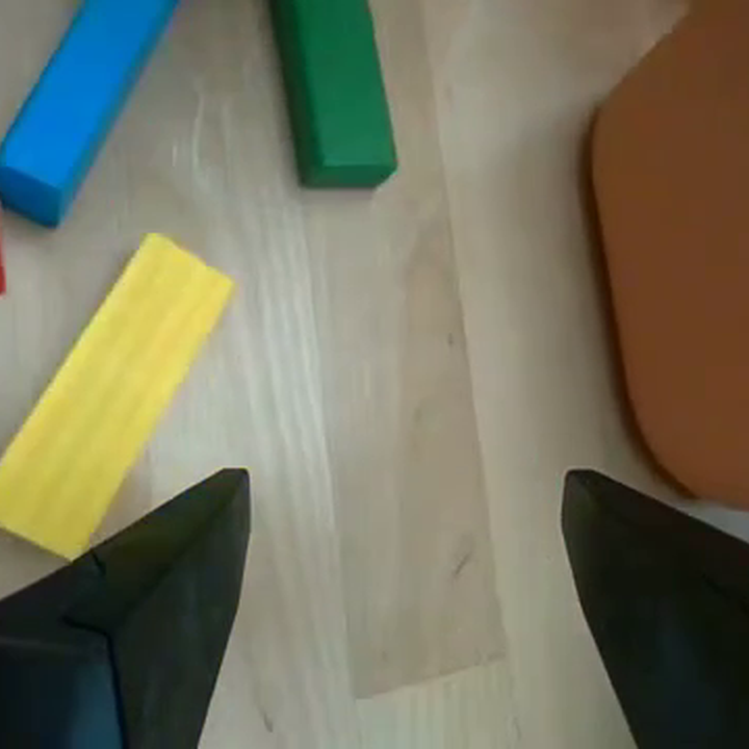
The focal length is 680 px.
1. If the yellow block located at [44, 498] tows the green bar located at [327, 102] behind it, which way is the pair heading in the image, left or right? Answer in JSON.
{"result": "left"}
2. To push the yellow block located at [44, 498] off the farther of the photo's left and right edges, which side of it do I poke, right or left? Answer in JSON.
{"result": "left"}
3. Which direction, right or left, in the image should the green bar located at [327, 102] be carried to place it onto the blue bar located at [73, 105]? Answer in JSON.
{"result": "left"}
